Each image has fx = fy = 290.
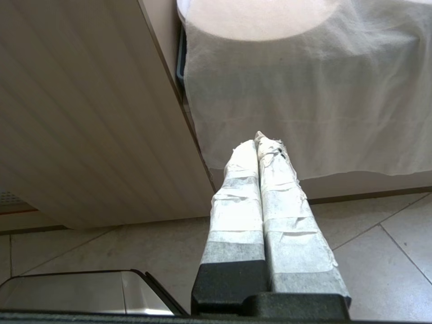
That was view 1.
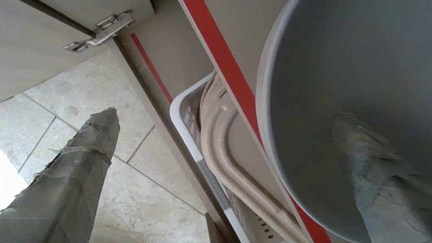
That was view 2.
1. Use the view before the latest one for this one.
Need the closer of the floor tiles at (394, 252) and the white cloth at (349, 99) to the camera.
white cloth
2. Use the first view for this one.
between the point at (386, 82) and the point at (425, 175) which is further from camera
point at (425, 175)
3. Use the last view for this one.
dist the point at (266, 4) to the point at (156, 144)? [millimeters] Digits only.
542
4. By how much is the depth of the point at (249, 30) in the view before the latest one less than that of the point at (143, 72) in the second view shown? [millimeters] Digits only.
190
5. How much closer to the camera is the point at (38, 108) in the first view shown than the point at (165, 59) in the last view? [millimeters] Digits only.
134
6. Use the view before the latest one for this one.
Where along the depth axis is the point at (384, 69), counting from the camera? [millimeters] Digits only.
377
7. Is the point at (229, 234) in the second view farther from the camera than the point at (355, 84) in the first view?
Yes
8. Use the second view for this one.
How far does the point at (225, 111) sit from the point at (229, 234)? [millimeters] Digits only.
388
